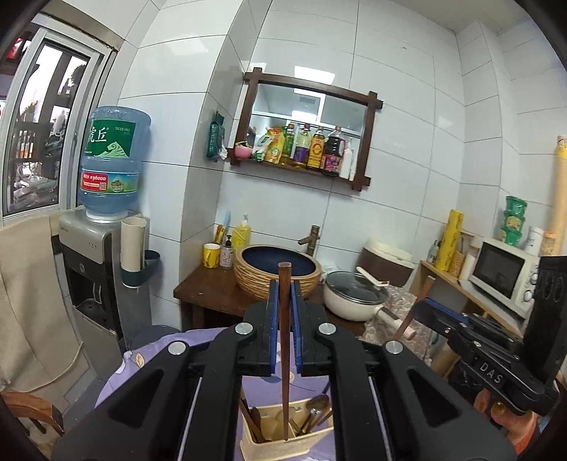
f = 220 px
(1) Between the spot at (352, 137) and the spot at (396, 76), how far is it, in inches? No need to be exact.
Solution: 22 inches
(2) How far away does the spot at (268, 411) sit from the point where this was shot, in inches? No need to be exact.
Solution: 10 inches
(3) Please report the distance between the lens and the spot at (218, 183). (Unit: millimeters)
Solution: 1093 millimeters
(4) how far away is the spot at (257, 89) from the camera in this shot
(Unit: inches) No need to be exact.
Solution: 39 inches
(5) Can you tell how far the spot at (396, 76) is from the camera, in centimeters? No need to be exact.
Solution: 95 centimeters
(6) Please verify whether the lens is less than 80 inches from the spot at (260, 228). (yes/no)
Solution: yes
